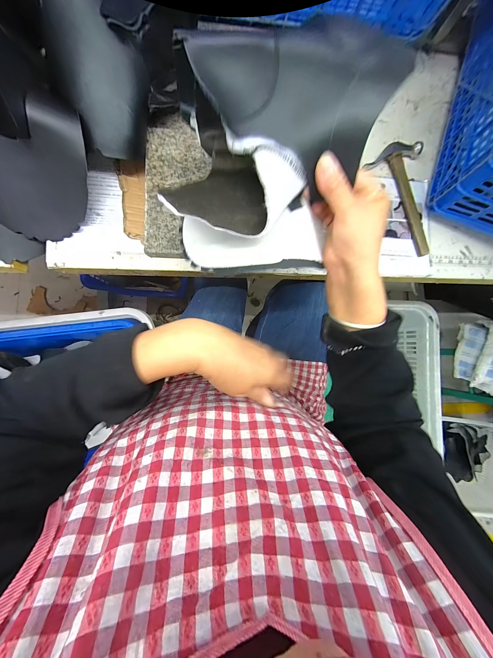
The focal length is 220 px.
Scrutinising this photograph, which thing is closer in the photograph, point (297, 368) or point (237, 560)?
point (237, 560)

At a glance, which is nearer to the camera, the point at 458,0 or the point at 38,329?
the point at 458,0

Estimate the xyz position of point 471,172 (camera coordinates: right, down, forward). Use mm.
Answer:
(384, -267, 371)

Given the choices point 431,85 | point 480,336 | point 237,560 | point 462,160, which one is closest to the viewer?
point 237,560

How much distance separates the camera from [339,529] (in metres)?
0.15

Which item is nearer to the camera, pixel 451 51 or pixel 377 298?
pixel 377 298

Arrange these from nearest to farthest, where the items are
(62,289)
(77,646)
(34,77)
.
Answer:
1. (77,646)
2. (34,77)
3. (62,289)

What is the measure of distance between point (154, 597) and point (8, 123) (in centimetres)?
51.3

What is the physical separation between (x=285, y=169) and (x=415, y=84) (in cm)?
59.7

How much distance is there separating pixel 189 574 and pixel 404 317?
3.626ft

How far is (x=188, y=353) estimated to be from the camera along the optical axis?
19.6 centimetres

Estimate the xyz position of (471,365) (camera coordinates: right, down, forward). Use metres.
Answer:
(0.943, 0.155, 0.910)

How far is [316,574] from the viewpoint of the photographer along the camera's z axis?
138mm

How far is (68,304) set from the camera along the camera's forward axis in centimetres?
107.5

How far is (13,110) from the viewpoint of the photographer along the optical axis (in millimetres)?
281

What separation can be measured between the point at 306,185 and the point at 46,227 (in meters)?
0.44

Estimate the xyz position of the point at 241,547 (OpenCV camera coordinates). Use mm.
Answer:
(-4, 148, 148)

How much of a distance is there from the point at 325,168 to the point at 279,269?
0.711 feet

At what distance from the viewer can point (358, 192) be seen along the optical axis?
0.761 feet

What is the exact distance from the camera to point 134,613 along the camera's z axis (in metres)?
0.12

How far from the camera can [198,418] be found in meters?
0.22

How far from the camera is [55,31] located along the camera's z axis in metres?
0.29

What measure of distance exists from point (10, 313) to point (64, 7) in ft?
4.08
